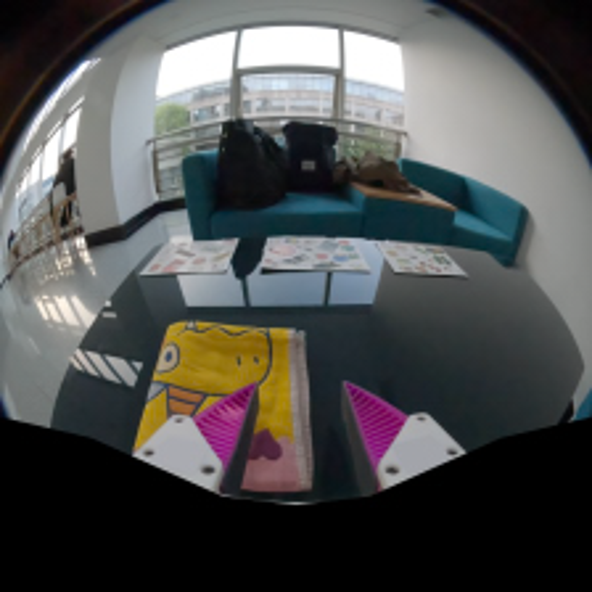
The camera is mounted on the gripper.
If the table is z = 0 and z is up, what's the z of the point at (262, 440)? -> It's 1.1 inches up.
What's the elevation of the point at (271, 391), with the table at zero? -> Its height is 1.0 inches.
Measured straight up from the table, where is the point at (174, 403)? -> It's 1.4 inches up.
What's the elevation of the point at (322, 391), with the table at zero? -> It's 0.0 inches up.
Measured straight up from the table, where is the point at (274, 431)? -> Its height is 1.0 inches.
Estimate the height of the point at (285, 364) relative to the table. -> It's 1.0 inches up.
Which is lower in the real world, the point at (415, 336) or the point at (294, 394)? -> It's the point at (415, 336).
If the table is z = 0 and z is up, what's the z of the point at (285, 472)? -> It's 1.1 inches up.
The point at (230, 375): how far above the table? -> Its height is 1.1 inches.
